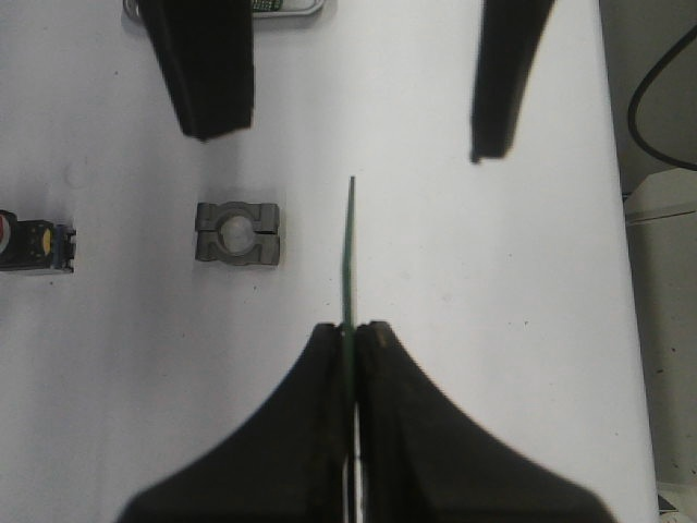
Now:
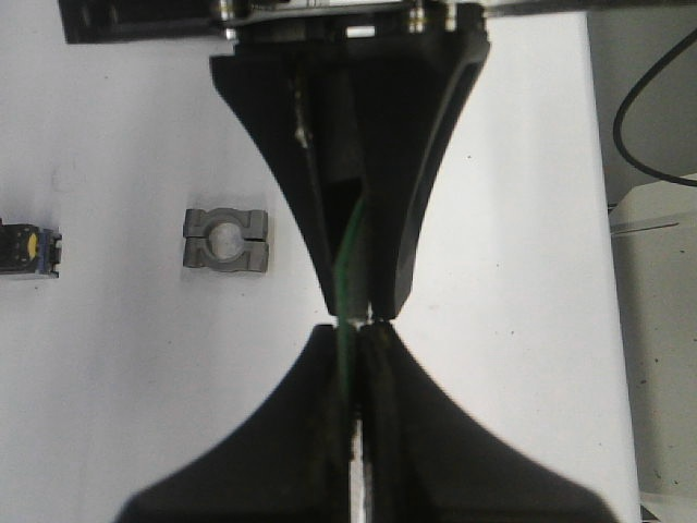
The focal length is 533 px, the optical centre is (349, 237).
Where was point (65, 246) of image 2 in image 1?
[80, 242]
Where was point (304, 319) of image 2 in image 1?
[316, 312]
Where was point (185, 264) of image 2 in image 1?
[198, 257]
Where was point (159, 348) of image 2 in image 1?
[173, 341]
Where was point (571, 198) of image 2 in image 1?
[585, 187]
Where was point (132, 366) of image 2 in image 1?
[146, 360]
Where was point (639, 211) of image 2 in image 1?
[655, 199]
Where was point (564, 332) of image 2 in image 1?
[579, 323]
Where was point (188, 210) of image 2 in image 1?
[200, 204]
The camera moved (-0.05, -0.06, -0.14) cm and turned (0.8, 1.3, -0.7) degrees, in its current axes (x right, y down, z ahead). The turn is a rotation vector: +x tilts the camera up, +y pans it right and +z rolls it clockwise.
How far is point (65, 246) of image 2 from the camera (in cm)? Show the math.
In image 1: (80, 242)
Lens distortion: small
Without the rotation = (80, 242) rotated by (-0.8, -1.3, 0.7) degrees = (65, 246)
Shift in x = 65 - 65 = 0 px, too small to triangulate
Estimated depth ≈ 35.3 cm
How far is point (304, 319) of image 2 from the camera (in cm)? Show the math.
In image 1: (316, 312)
Lens distortion: small
Without the rotation = (316, 312) rotated by (-0.8, -1.3, 0.7) degrees = (303, 319)
Shift in x = 303 - 304 = -1 px, too small to triangulate
Estimated depth ≈ 33.3 cm
